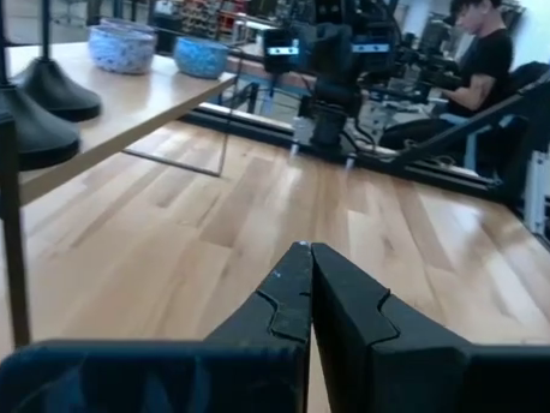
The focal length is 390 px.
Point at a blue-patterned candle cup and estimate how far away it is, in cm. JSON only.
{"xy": [199, 53], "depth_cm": 43.4}
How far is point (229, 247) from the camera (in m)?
0.424
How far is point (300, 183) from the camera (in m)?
0.626
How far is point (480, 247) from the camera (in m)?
0.557
